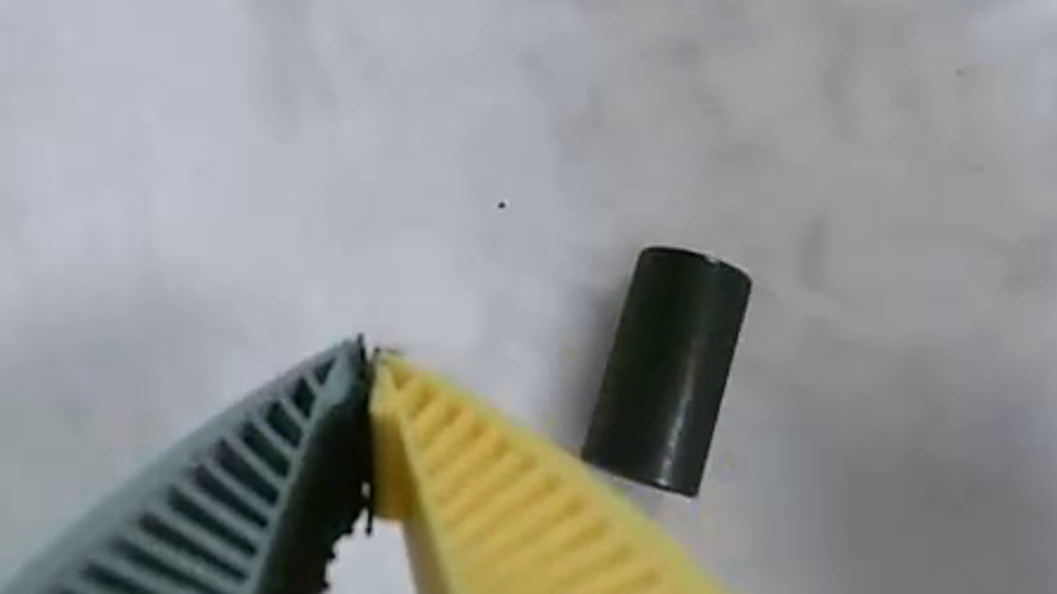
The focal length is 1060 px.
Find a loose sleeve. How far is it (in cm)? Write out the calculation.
Location: (671, 368)
Edge pixels: (636, 481), (700, 252)
Size in the image = sqrt((700 - 636)^2 + (481 - 252)^2) = 238 px
Real size ≈ 3.4 cm
Depth = focal length * real size / size in the image = 1060 * 3.4 / 238 = 15.1 cm
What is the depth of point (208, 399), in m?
0.17
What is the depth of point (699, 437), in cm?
15.3
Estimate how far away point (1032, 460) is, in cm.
16.5
